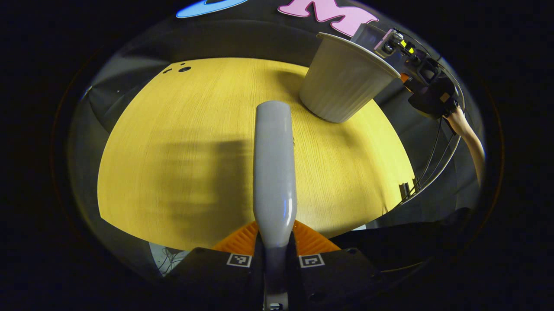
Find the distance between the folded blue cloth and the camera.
folded blue cloth not found
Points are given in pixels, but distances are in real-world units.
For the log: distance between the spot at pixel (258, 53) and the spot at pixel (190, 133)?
approximately 0.453 meters
